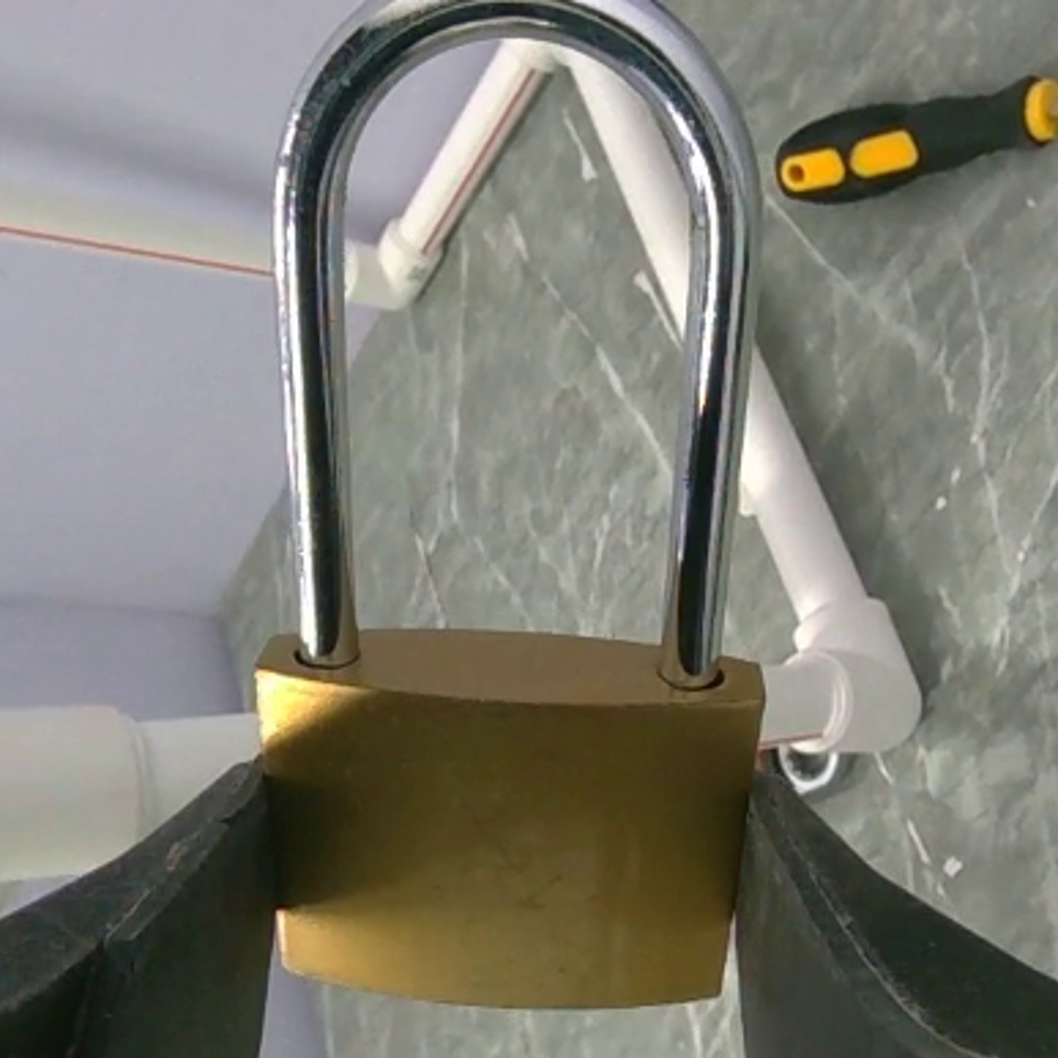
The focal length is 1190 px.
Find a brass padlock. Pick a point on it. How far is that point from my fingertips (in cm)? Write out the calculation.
Where the fingertips would meet: at (513, 800), depth: about 14.9 cm
Brass padlock: at (509, 772), depth: about 13.2 cm
Ahead = object depth - fingertip depth = 13.2 - 14.9 = -1.7 cm
Right of the fingertips: about 0.0 cm
Down from the fingertips: about -0.5 cm
Distance = sqrt(ahead^2 + right^2 + down^2) = sqrt((-1.7)^2 + 0.0^2 + (-0.5)^2) = 1.8 cm
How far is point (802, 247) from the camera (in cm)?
44.9
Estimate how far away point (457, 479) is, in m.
0.647
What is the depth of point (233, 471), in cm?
81.3
